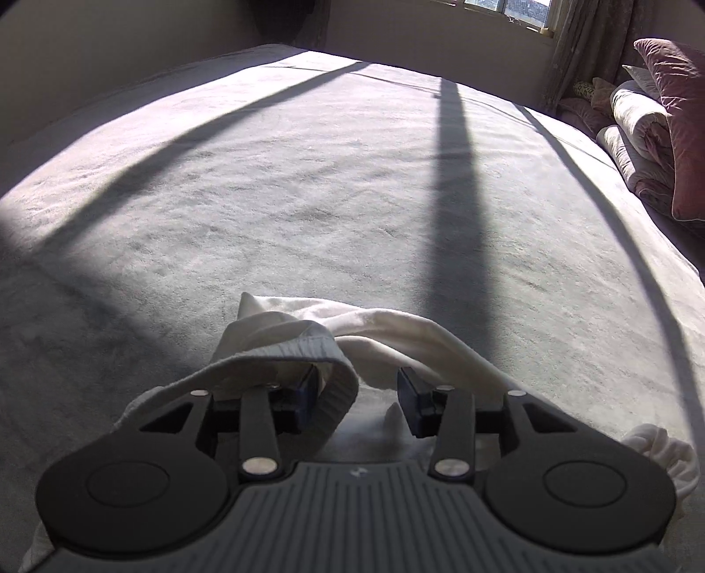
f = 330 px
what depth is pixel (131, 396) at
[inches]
5.4 in
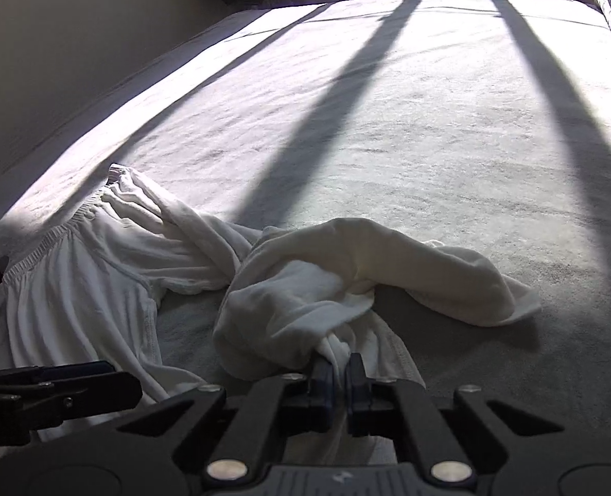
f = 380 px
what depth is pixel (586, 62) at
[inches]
17.1 in
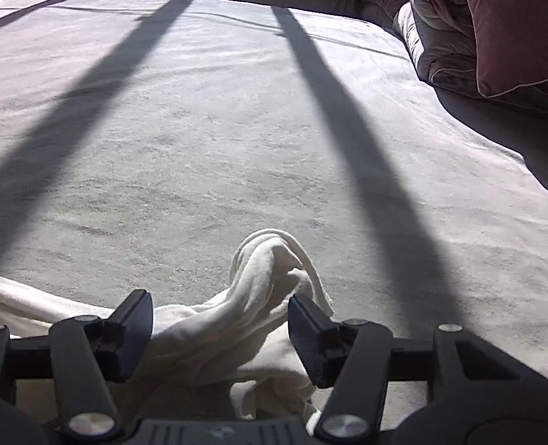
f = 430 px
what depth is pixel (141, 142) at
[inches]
13.9 in
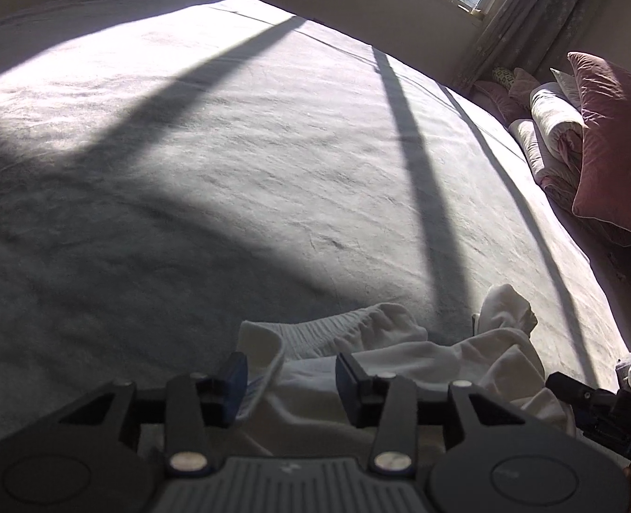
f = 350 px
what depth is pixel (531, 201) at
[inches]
27.4 in
